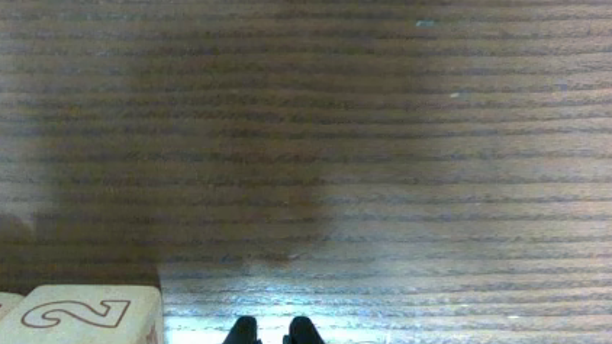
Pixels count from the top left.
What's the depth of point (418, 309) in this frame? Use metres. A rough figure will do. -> 0.12 metres.
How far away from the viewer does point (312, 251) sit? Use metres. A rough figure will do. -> 0.11 metres.
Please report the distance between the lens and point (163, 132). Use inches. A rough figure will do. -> 4 inches.
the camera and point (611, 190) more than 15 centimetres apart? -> No.
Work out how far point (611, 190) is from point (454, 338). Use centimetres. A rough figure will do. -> 5 centimetres.
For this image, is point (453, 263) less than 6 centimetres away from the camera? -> No.
